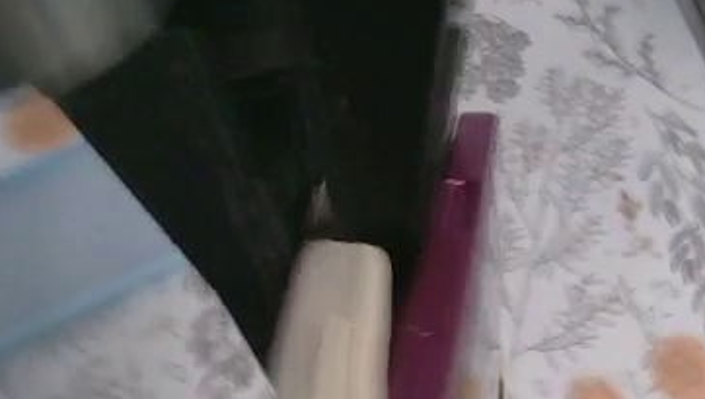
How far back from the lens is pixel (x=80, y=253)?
36.1 centimetres

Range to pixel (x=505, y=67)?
40.8 centimetres

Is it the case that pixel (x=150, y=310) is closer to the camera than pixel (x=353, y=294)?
Nope

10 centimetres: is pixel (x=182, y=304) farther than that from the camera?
Yep

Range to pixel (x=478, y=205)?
12.2 centimetres

